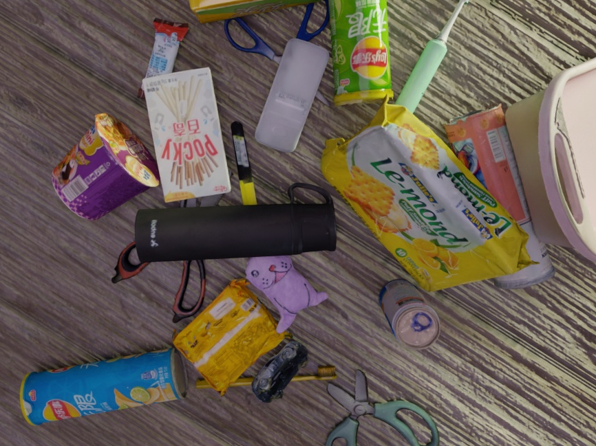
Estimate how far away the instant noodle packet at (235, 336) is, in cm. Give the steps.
Edge pixels: (194, 367), (263, 304)
Real span across the line of sight ≈ 12.3 cm
Span in pixels = sqrt((263 - 194)^2 + (367 - 304)^2) = 93 px
Focal length ≈ 630 px
Depth = focal length * real span / span in pixels = 630 * 12.3 / 93 = 83.3 cm
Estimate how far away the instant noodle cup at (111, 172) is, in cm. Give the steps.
Edge pixels: (138, 138), (68, 208)
Real span across the line of sight ≈ 12.4 cm
Span in pixels = sqrt((138 - 68)^2 + (208 - 138)^2) = 99 px
Depth = focal length * real span / span in pixels = 630 * 12.4 / 99 = 78.9 cm
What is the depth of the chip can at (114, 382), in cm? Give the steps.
Edge pixels: (20, 401), (184, 371)
Real span across the line of sight ≈ 22.2 cm
Span in pixels = sqrt((184 - 20)^2 + (401 - 371)^2) = 167 px
Depth = focal length * real span / span in pixels = 630 * 22.2 / 167 = 83.7 cm
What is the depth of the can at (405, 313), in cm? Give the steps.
Edge pixels: (384, 284), (431, 344)
Real span across the line of sight ≈ 9.1 cm
Span in pixels = sqrt((431 - 384)^2 + (344 - 284)^2) = 76 px
Depth = focal length * real span / span in pixels = 630 * 9.1 / 76 = 75.4 cm
